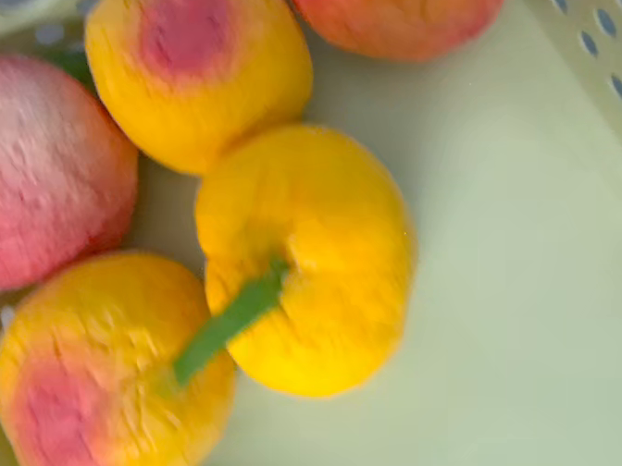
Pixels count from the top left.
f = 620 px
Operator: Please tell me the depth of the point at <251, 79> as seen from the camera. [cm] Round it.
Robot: ~17 cm.
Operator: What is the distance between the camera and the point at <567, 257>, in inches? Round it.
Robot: ~7 in.
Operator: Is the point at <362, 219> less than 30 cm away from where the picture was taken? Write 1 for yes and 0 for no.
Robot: 1
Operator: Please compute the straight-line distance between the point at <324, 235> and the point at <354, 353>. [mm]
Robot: ~29 mm.
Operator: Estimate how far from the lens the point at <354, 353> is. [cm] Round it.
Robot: ~16 cm.
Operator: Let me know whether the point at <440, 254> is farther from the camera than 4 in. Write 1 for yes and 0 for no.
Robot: 1
